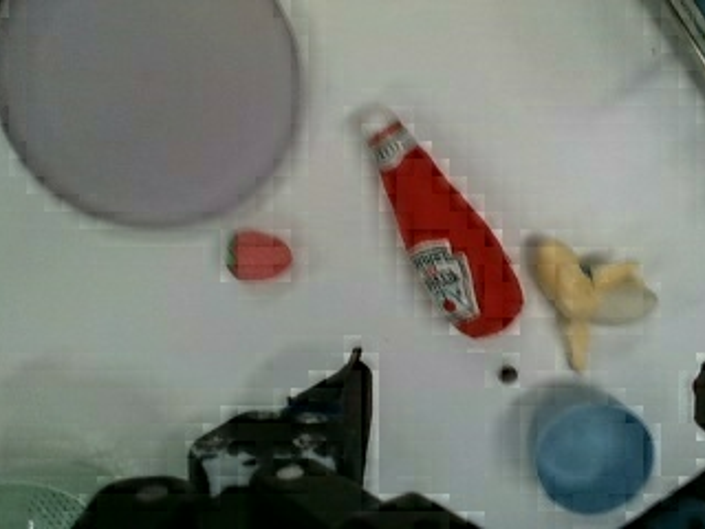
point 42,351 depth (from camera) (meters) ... 0.563
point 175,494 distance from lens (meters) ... 0.097
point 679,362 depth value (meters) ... 0.555
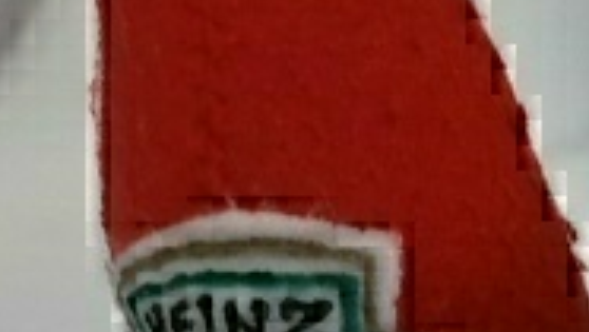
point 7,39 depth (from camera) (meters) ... 0.446
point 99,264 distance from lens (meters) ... 0.451
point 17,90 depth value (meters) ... 0.454
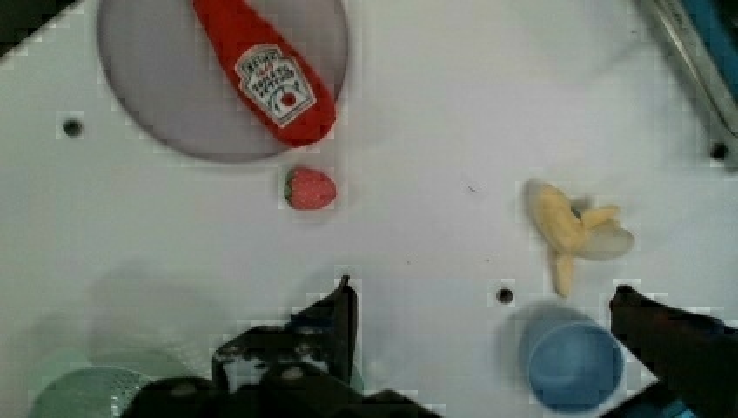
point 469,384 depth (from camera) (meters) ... 0.545
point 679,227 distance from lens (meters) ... 0.556
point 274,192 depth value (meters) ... 0.544
